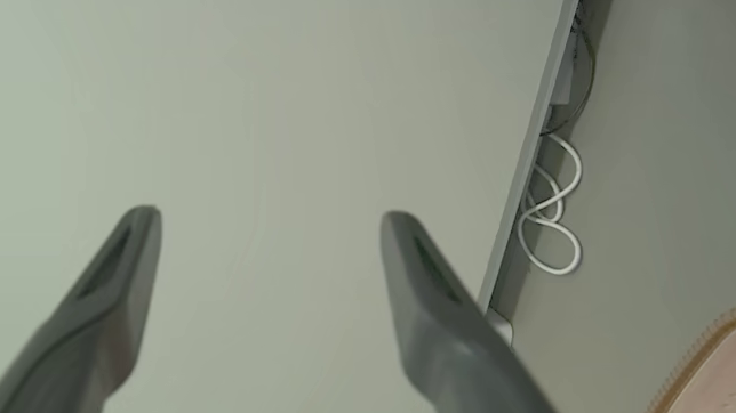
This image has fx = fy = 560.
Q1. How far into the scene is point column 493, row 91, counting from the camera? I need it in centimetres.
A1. It's 79.1 centimetres away.

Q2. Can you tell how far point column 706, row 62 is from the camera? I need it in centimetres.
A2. Somewhere near 64.7 centimetres.

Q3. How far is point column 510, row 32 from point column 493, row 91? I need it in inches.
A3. They're about 3.1 inches apart.

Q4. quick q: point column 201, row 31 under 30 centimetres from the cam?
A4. No

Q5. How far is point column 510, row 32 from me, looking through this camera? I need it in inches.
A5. About 29.9 inches.

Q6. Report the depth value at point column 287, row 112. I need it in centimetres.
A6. That's 73.8 centimetres.

